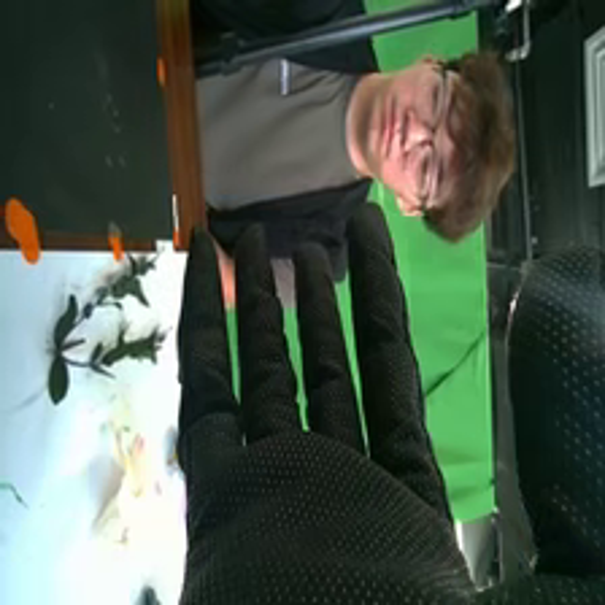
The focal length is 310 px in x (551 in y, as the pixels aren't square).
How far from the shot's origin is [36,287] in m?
0.176

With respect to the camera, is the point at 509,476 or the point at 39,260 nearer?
the point at 39,260

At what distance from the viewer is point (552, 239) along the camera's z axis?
1.750 m

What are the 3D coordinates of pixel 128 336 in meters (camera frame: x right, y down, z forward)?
(-0.152, 0.017, 0.260)

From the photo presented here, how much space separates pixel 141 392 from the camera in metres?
0.273

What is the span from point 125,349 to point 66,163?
91 millimetres

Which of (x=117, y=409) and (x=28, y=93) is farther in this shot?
(x=117, y=409)

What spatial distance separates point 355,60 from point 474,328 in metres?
0.941

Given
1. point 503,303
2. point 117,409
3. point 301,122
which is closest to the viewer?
point 117,409

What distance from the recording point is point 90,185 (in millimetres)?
227

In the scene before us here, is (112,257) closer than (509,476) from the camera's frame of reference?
Yes

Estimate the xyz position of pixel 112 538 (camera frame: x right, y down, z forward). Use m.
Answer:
(-0.141, 0.098, 0.221)

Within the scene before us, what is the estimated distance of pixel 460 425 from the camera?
4.136ft

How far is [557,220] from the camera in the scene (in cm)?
173.6

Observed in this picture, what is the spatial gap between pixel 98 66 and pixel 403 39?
135.7 centimetres

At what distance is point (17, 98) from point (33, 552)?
0.468 ft

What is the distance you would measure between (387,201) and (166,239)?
1.097 metres

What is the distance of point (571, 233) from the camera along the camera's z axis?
5.398 ft

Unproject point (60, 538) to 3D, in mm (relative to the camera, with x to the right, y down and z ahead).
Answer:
(-145, 80, 180)

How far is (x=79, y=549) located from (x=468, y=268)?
1.368m

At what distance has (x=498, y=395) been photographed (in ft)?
6.815

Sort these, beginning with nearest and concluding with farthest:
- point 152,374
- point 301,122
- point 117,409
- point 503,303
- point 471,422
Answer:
point 117,409 → point 152,374 → point 301,122 → point 471,422 → point 503,303

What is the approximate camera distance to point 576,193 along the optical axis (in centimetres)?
164.7
